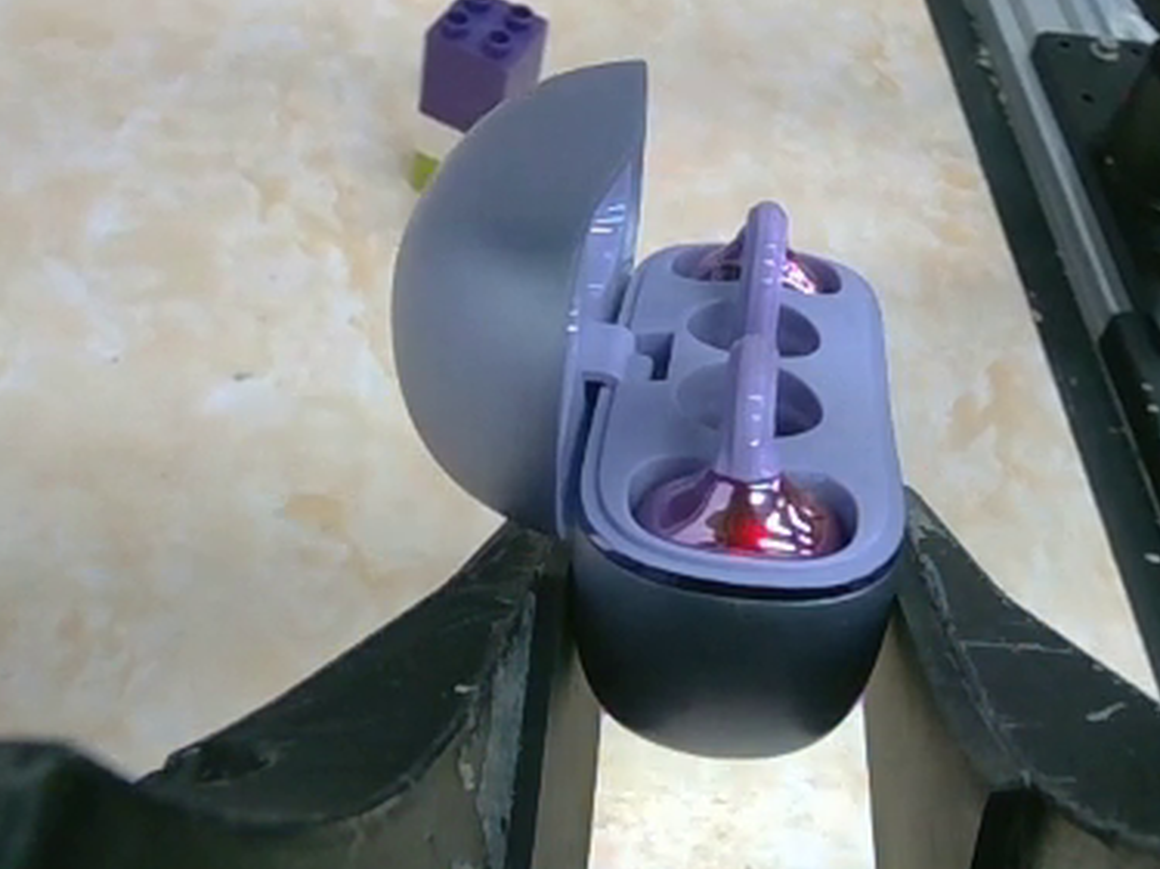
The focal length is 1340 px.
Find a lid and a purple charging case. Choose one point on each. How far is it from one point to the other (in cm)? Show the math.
Lid: pixel (524, 267), depth ≈ 12.0 cm
Purple charging case: pixel (731, 629), depth ≈ 10.3 cm
Offset across the image ≈ 3.4 cm
Depth offset = 12.0 - 10.3 = 1.7 cm
Straight-line distance = √(offset across the image² + depth offset²) = √(3.4² + 1.7²) = 3.8 cm
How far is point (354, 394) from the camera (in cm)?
45.0
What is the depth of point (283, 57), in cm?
54.4
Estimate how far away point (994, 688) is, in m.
0.091
